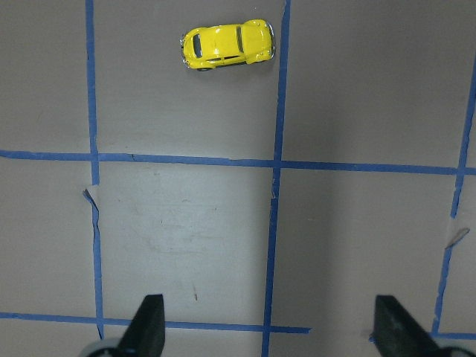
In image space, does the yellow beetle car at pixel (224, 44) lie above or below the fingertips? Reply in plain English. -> In the shot, the yellow beetle car at pixel (224, 44) is above the fingertips.
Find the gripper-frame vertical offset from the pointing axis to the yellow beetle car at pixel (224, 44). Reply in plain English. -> Around 0.188 metres up, I think.
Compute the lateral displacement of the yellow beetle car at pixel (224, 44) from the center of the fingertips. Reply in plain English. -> 0.031 metres left, approximately.
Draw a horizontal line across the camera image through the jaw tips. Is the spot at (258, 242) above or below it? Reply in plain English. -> In the camera image, the spot at (258, 242) is above the jaw tips.
